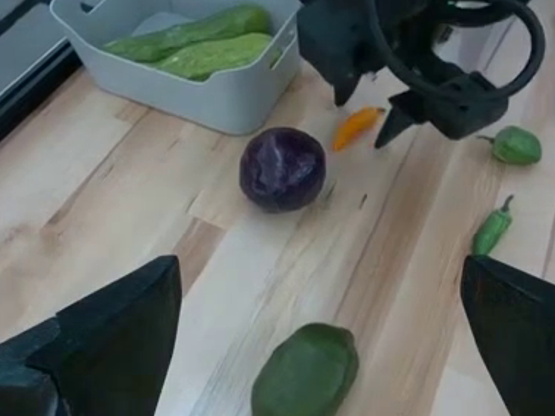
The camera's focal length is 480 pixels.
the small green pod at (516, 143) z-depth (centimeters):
38
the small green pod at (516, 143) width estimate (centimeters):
4
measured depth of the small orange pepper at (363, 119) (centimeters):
41
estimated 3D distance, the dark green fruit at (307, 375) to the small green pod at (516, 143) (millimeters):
250
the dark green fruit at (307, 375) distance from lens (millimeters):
263
